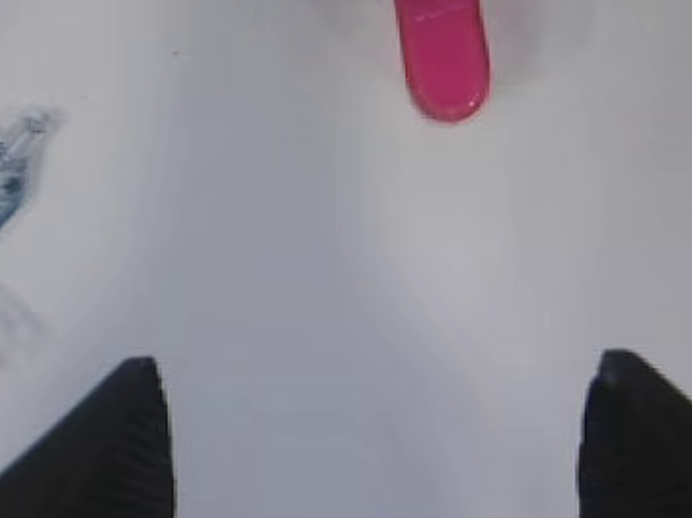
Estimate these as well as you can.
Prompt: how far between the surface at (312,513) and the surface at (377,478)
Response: 22 mm

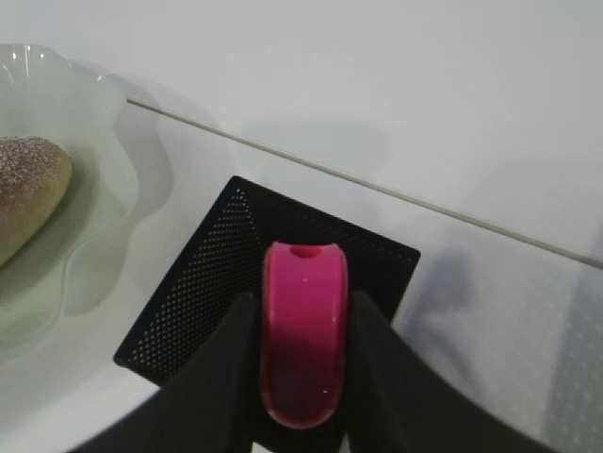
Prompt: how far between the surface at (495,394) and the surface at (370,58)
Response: 229 mm

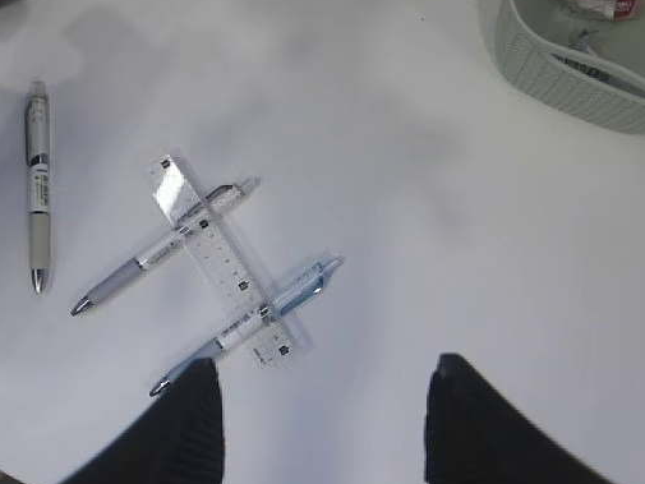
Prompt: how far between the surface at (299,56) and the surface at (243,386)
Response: 233 mm

